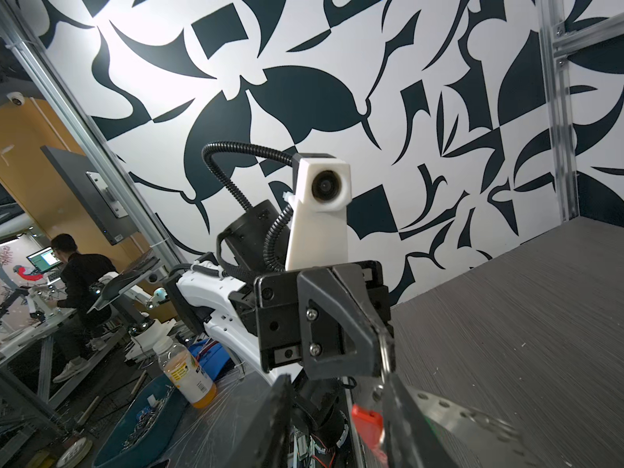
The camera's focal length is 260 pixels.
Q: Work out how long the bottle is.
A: 20.3 centimetres
